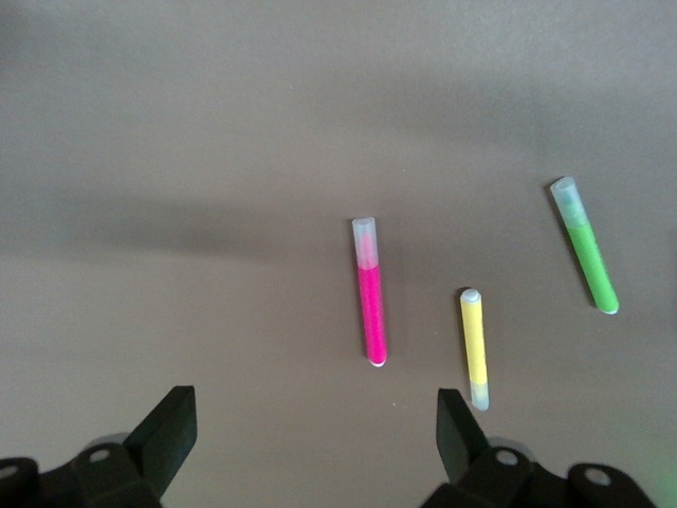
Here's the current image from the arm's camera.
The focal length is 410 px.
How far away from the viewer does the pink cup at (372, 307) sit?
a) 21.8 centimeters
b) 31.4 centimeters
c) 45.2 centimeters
b
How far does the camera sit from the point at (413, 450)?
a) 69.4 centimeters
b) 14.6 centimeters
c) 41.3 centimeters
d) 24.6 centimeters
c
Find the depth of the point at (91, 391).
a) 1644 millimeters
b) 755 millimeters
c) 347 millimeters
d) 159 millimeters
c
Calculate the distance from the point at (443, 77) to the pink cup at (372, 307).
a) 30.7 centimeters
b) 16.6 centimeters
b
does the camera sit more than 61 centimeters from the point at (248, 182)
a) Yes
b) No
b
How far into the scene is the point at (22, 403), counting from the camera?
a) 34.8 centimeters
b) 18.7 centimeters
a
